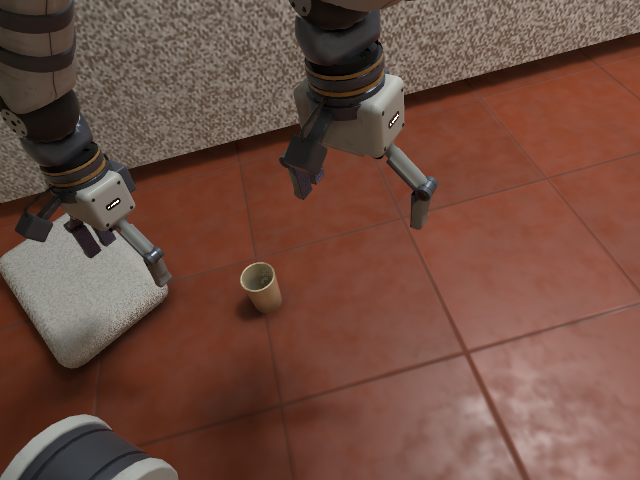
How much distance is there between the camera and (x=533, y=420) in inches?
25.45

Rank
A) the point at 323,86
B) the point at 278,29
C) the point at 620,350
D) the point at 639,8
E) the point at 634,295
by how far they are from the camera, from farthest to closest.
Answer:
the point at 639,8 > the point at 278,29 > the point at 634,295 > the point at 620,350 > the point at 323,86

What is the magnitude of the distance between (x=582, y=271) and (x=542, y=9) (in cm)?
59.5

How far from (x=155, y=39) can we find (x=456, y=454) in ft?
2.85

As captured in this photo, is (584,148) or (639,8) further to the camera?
(639,8)

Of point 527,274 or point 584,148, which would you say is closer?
point 527,274

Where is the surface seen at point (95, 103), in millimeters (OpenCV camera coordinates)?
(-454, -276, 936)

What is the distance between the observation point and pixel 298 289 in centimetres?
84.6

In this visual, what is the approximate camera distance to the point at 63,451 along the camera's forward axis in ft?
1.07

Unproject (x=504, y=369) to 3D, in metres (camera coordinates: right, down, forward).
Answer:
(0.278, 0.195, 0.697)

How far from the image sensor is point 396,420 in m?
0.68

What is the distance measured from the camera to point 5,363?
84.2 centimetres

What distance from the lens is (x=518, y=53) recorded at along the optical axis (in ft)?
3.51

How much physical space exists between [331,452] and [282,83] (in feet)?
2.39

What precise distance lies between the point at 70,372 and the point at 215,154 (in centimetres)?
57.7

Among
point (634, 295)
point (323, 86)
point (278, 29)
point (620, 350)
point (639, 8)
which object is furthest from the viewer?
point (639, 8)

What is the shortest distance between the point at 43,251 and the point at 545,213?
0.98 metres

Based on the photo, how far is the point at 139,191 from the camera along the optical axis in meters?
1.09

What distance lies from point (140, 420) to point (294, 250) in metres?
0.39

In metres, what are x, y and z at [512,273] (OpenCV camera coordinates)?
(0.332, 0.058, 0.799)

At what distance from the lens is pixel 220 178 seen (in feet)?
3.52

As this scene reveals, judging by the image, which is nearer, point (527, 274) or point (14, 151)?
point (527, 274)

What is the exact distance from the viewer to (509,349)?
715mm
